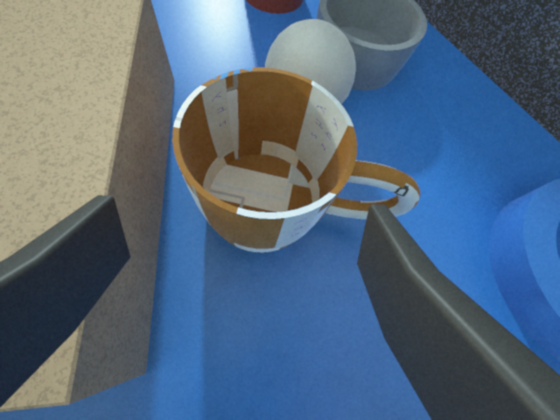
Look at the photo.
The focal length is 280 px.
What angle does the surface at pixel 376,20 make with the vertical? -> 7°
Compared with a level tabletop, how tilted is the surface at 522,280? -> 90°
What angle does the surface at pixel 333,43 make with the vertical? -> 68°
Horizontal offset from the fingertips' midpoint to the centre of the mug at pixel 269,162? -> 45 millimetres
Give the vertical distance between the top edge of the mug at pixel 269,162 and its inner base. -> 59 millimetres
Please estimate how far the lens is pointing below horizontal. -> 66°
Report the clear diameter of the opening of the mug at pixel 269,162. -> 69 millimetres
